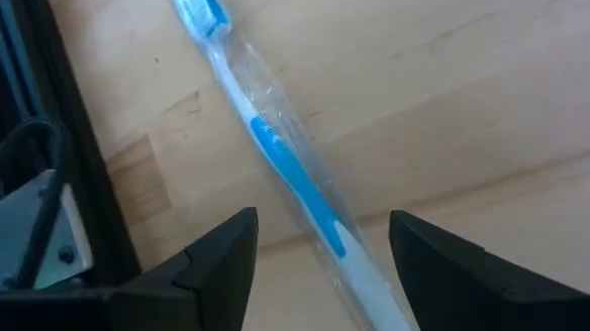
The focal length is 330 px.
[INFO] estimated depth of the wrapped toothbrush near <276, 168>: 13.0 cm.
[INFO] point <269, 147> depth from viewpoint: 13.0 cm.
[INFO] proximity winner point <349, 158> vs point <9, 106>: Point <349, 158>.
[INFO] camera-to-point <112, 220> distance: 16.7 cm.
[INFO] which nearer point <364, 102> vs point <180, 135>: Point <364, 102>.
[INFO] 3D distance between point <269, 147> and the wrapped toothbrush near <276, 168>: 0.8 cm.
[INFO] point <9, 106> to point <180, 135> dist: 10.5 cm.
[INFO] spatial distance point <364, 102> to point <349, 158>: 2.1 cm.
